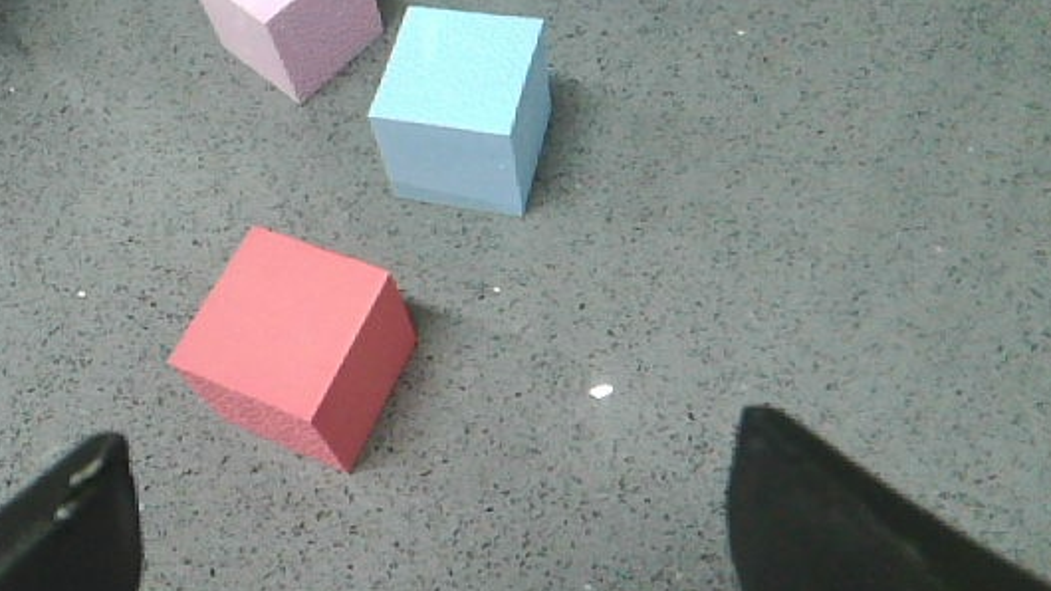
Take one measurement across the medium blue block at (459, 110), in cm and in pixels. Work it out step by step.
Actual span ≈ 8.2 cm
Edges: (445, 202), (475, 12)
Span in pixels = √((475 − 445)² + (202 − 12)²) = 192 px
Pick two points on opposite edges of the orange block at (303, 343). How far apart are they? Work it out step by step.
Actual span ≈ 8.0 cm
Edges: (208, 295), (391, 388)
Span in pixels = √((391 − 208)² + (388 − 295)²) = 205 px
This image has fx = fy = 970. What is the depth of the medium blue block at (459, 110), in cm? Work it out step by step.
Depth = focal length × actual span ÷ span in pixels = 970 × 8.2 ÷ 192 = 41.4 cm
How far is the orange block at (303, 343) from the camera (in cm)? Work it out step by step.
Depth = focal length × actual span ÷ span in pixels = 970 × 8.0 ÷ 205 = 37.9 cm
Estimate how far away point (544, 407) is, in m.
0.382
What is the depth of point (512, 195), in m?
0.413
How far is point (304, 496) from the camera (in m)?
0.378
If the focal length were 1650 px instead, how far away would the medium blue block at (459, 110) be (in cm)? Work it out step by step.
Depth = focal length × actual span ÷ span in pixels = 1650 × 8.2 ÷ 192 = 70.5 cm
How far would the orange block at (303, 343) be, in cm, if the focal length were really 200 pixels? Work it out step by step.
Depth = focal length × actual span ÷ span in pixels = 200 × 8.0 ÷ 205 = 7.8 cm
